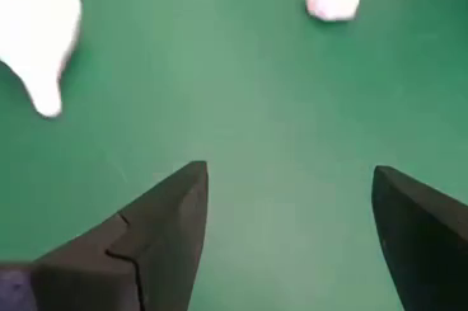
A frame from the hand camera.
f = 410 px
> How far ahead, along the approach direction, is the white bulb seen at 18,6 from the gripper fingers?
Still 12.5 cm.
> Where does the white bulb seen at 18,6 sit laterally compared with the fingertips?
About 13.6 cm to the left.
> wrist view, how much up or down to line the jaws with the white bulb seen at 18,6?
Moving 3.0 cm up aligns it.
